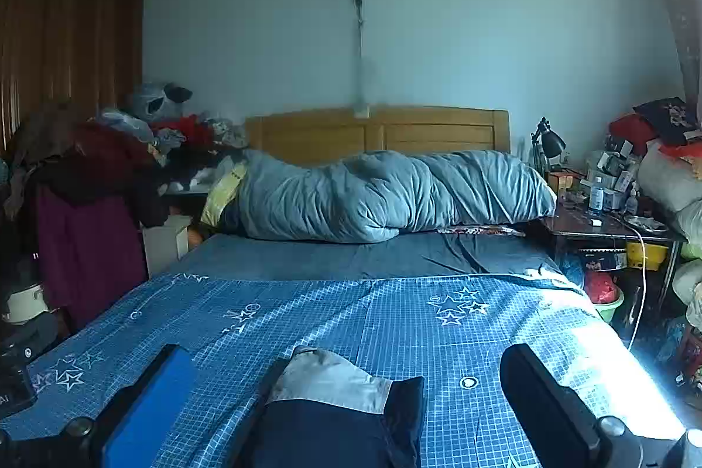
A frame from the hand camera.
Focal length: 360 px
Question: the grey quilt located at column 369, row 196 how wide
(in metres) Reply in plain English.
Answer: The real-world width of the grey quilt located at column 369, row 196 is close to 0.328 m.

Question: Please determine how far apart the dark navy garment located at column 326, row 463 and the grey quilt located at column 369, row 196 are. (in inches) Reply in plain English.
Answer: The actual distance between the dark navy garment located at column 326, row 463 and the grey quilt located at column 369, row 196 is close to 39.5 in.

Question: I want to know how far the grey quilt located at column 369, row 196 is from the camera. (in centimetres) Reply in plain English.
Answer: The grey quilt located at column 369, row 196 has a depth from the camera of 128.6 cm.

